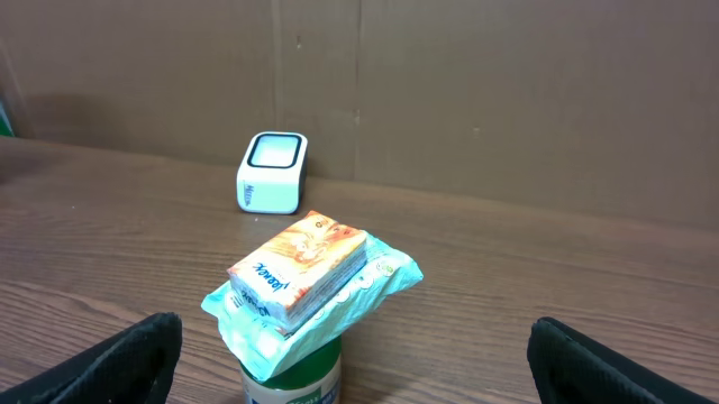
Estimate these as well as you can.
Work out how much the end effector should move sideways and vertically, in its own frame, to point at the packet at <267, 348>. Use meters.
The gripper should go 0.048 m to the left and 0.082 m down.

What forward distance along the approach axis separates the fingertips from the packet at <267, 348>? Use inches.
2.8 in or so.

